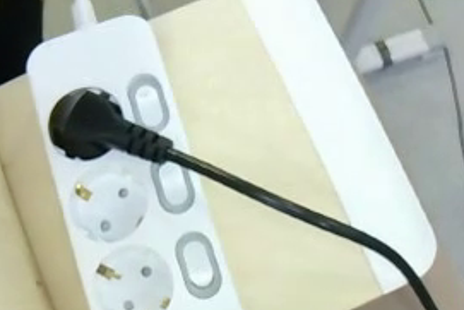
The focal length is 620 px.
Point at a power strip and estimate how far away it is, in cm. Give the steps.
Position in the image: (139, 194)
Edges: (63, 216), (194, 175)
Span in the image = sqrt((194 - 63)^2 + (216 - 175)^2) = 137 px
Actual span ≈ 6.7 cm
Distance from the camera = focal length * actual span / span in the image = 620 * 6.7 / 137 = 30.3 cm
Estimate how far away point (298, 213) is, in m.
0.328
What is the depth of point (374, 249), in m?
0.326
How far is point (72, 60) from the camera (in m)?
0.299
